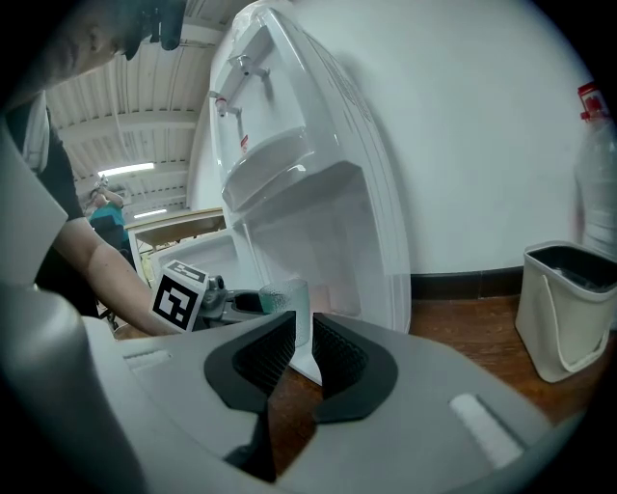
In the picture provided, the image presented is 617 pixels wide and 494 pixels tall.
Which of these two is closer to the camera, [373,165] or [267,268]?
[373,165]

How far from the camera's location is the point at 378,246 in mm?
153

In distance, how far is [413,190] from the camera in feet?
1.313

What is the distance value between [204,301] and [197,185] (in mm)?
3578

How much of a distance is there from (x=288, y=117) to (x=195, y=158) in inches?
142.97

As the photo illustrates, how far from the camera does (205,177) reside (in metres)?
2.043

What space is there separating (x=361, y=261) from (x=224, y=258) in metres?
0.344

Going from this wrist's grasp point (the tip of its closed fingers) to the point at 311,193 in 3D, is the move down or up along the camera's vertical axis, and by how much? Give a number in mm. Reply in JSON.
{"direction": "up", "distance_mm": 118}

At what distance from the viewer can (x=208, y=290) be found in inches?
7.15

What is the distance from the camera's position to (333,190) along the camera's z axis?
0.171 meters

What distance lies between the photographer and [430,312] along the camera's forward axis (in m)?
0.366

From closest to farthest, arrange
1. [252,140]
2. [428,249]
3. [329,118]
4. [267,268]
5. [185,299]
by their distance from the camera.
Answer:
[329,118] → [185,299] → [252,140] → [267,268] → [428,249]

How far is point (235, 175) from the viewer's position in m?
0.182

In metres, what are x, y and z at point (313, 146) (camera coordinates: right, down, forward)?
(0.007, -0.094, 0.127)

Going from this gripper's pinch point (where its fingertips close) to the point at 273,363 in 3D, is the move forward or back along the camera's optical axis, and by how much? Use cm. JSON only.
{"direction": "back", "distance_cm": 3.4}

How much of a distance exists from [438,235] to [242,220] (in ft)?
1.857

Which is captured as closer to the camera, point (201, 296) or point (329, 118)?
point (329, 118)

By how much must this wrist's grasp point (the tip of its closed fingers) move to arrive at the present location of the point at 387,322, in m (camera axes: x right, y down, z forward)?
(0.113, 0.052, 0.057)

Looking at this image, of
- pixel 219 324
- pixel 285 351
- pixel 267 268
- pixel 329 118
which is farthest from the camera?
pixel 267 268

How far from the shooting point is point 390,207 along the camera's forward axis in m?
0.234

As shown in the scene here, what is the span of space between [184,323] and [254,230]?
241 millimetres

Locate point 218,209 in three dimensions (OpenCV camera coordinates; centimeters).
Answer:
(-83.1, -30.8, 123.6)

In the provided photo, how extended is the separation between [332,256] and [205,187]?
2.688m

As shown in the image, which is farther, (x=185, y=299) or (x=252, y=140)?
(x=252, y=140)

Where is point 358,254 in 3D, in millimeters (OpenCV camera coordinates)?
(63, 14, 173)

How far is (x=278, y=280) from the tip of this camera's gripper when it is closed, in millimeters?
268

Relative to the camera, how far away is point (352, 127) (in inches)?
5.80
